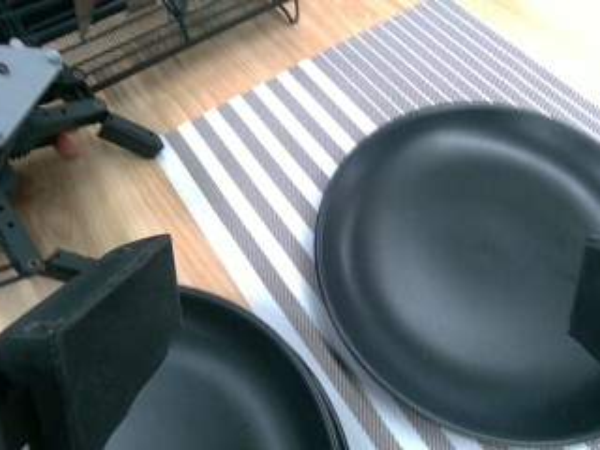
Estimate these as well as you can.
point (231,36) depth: 0.37 m
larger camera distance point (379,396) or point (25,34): Point (25,34)
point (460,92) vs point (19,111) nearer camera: Point (19,111)
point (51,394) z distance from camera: 0.06 m
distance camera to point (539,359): 0.21 m
